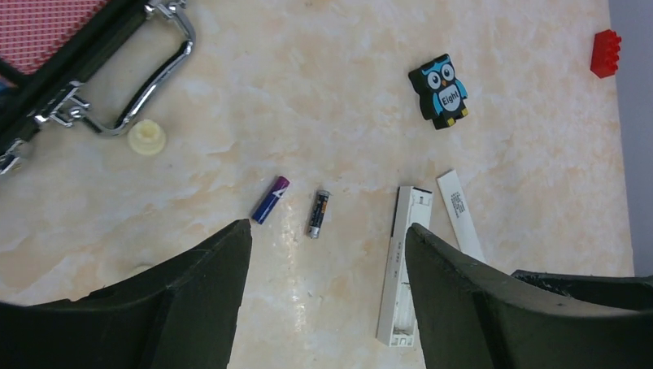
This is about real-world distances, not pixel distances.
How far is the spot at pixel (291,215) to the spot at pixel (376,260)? 9.9 cm
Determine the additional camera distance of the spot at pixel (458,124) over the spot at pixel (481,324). 32.6 cm
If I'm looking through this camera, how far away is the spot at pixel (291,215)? 30.3 cm
